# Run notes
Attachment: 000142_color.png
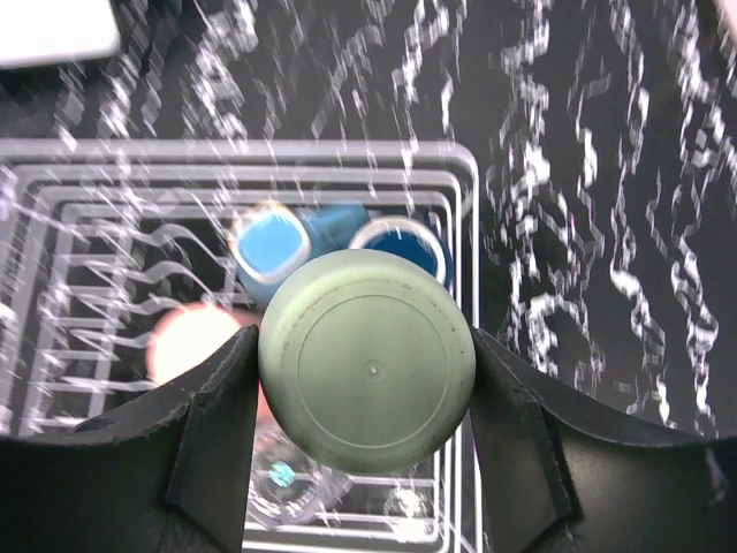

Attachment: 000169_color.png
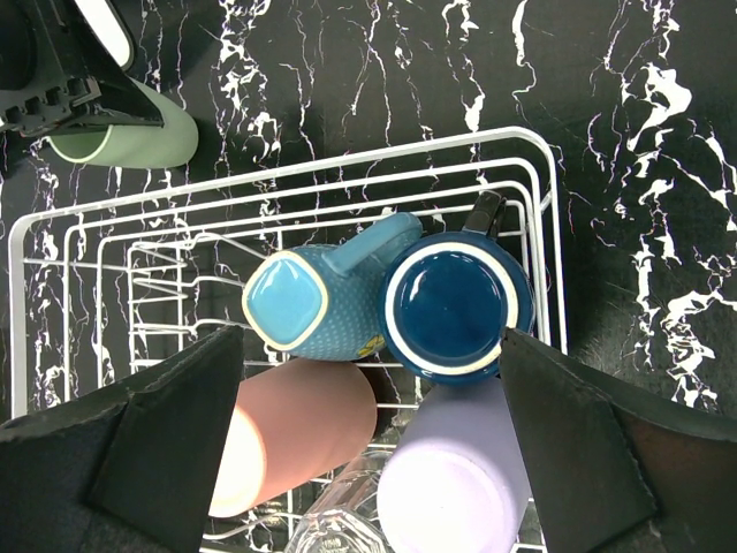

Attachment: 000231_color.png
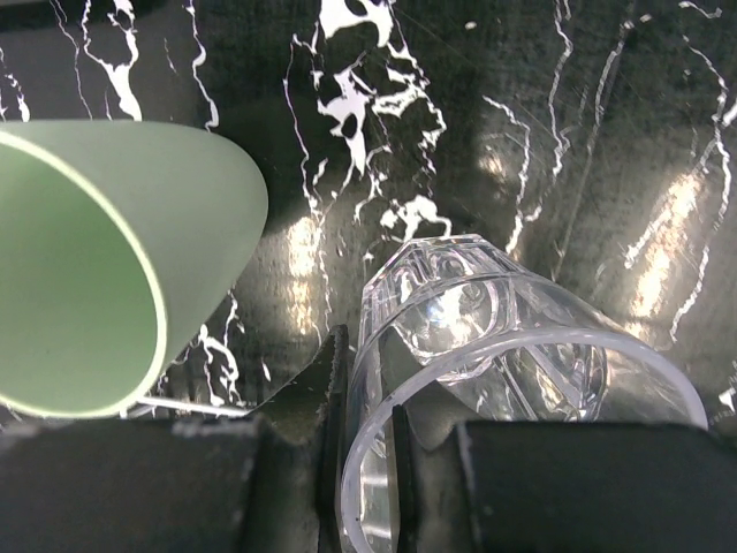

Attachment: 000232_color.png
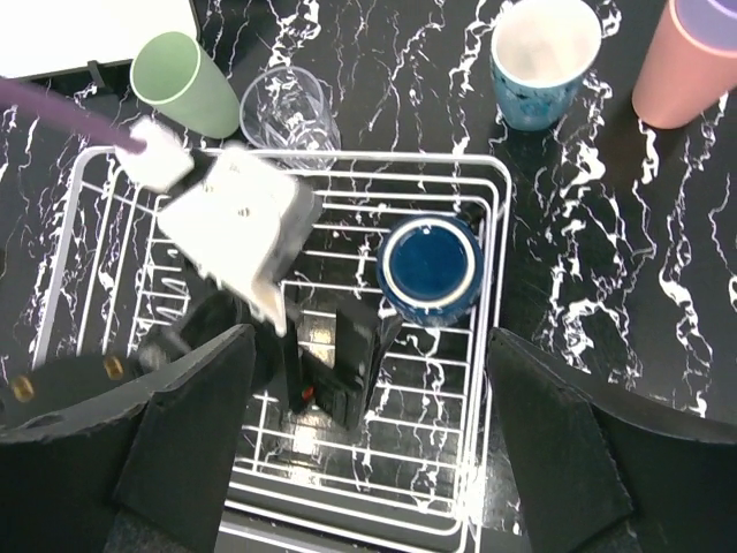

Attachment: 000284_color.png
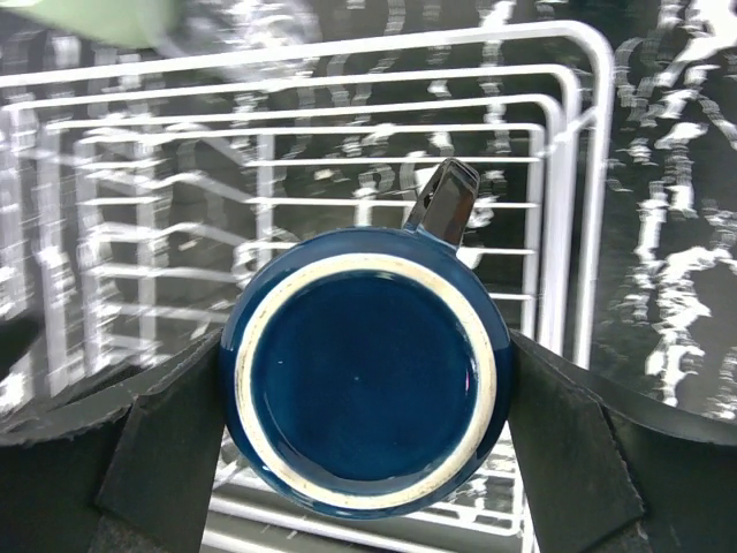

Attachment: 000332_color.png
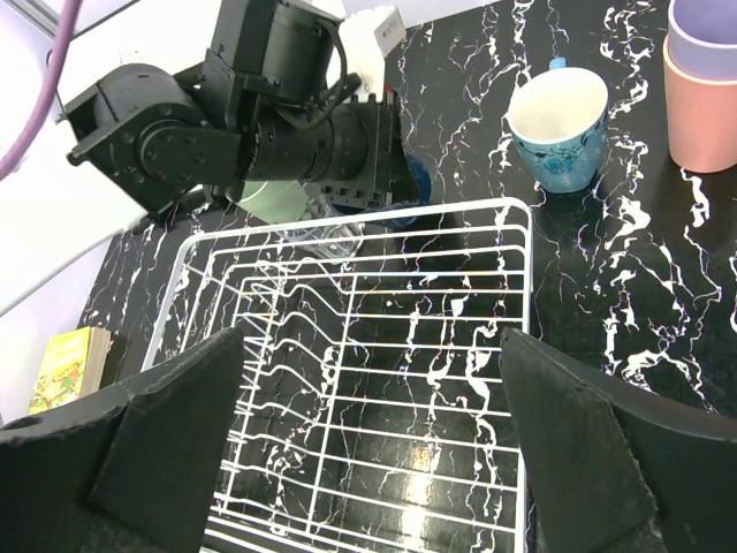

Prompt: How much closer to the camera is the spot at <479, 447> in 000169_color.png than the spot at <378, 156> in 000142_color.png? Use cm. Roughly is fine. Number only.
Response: 26

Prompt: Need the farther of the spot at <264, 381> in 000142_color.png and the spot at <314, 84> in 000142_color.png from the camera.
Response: spot at <314, 84> in 000142_color.png

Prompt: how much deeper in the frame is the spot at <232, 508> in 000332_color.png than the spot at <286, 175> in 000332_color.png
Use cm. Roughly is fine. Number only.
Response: 18

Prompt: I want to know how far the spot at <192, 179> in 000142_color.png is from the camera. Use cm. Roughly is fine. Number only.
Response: 46

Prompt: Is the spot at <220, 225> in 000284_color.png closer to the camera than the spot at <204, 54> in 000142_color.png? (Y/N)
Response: Y

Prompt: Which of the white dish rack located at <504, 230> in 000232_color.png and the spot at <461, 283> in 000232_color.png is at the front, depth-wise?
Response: spot at <461, 283> in 000232_color.png

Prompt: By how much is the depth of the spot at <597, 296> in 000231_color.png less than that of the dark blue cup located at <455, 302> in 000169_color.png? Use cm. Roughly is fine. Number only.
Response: 4

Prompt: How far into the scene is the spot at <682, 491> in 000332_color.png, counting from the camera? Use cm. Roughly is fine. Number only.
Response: 6

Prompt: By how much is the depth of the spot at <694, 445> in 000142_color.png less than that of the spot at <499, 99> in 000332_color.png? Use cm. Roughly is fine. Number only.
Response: 51

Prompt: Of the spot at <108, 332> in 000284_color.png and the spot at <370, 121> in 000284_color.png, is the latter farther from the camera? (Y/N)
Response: N

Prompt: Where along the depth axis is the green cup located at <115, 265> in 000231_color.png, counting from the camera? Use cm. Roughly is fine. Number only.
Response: 17

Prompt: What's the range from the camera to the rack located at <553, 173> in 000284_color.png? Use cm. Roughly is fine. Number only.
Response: 29

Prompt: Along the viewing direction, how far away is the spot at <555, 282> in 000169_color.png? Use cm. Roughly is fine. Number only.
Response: 32

